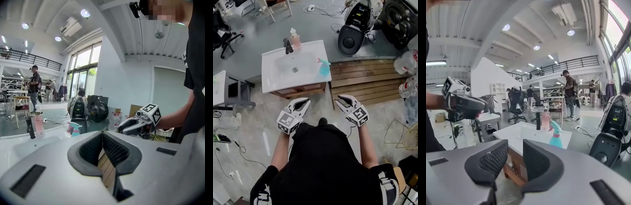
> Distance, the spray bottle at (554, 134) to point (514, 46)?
Just about 28.3 feet.
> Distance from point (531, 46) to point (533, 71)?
roughly 9.5 feet
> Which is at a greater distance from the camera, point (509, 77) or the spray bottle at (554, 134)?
My answer is point (509, 77).
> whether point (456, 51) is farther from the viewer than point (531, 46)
nope
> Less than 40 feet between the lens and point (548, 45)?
yep
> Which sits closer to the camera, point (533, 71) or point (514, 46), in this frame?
Point (514, 46) is nearer the lens.
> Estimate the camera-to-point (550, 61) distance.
Looks like 23.1 feet.
